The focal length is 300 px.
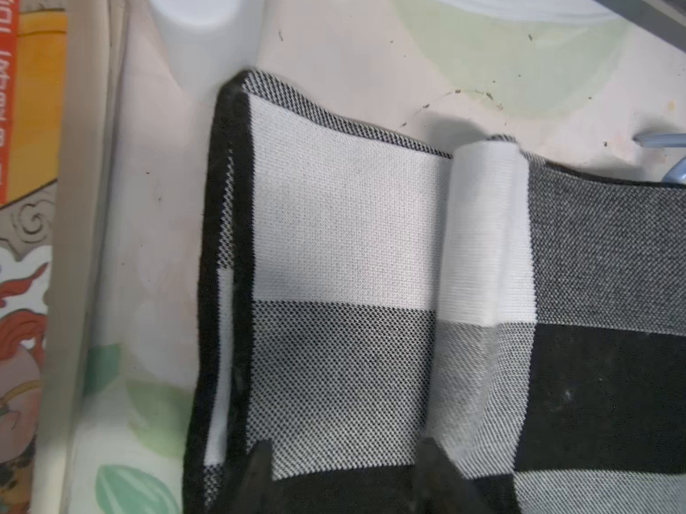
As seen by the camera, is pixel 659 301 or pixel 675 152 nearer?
pixel 659 301

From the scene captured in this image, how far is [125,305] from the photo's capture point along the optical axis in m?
0.121

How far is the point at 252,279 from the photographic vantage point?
0.119m

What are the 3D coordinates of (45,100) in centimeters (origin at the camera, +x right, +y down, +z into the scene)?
(-9.6, -4.8, 10.1)

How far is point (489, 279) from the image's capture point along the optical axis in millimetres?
137

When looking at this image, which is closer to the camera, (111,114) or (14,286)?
(14,286)

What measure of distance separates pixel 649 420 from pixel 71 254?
0.969 ft

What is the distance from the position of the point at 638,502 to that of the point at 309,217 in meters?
0.240

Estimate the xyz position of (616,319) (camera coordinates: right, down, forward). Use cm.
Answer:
(15.0, 3.2, 16.2)

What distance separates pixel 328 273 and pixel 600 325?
151 mm

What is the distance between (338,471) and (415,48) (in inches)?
7.87

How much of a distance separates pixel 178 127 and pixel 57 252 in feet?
0.208

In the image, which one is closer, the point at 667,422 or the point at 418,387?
the point at 418,387

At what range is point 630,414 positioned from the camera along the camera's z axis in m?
0.164

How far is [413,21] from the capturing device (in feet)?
0.547

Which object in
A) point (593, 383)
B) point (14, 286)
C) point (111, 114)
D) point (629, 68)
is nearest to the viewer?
point (14, 286)

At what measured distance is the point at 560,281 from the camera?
155 mm

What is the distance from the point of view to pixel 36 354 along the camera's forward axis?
0.099 meters

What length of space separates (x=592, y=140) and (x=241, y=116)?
0.706 feet

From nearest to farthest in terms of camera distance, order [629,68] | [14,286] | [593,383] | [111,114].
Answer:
[14,286] < [111,114] < [593,383] < [629,68]

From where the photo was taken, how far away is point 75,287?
0.109 meters

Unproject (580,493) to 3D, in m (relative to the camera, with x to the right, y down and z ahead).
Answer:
(0.129, 0.120, 0.154)

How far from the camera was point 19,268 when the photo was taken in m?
0.099
